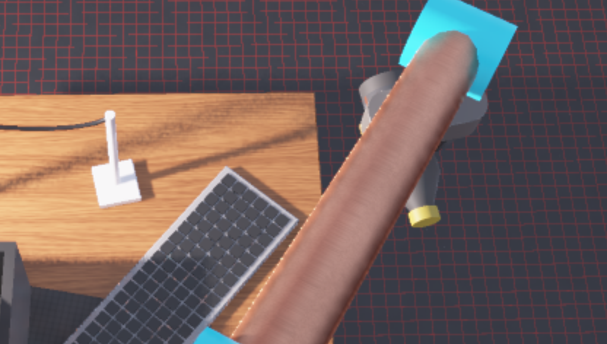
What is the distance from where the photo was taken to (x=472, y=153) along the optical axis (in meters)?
2.48

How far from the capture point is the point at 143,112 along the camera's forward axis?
63.72 inches

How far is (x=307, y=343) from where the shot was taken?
26.20 inches

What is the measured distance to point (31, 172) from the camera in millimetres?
1557

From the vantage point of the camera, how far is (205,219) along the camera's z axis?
1.54 meters

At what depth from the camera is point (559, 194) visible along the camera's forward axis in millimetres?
2463

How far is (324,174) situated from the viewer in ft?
7.95

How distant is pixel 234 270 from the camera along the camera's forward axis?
150.9 cm

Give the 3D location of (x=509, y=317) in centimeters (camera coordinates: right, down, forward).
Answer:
(41.8, 29.6, 232.7)

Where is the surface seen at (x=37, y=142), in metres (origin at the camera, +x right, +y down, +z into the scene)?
(-0.381, -0.044, 1.579)

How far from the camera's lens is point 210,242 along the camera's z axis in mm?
1523
